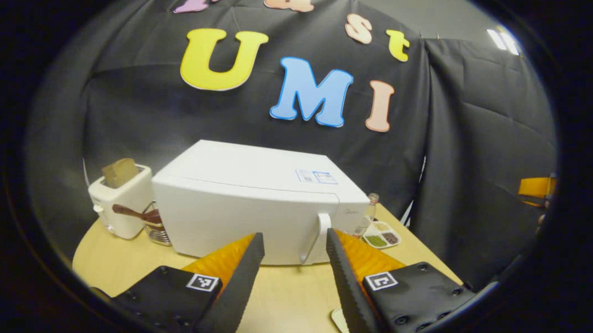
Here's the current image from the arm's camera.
Query: Which is at less depth: the surface at (x=152, y=85) or the microwave located at (x=248, y=204)?
Result: The microwave located at (x=248, y=204) is nearer.
Query: From the viewpoint of this shot, is the surface at (x=332, y=137) under 520 mm away? Yes or no?
Result: no
Query: depth of the handle located at (x=316, y=237)
Roughly is fine.
Result: Maybe 330 mm.
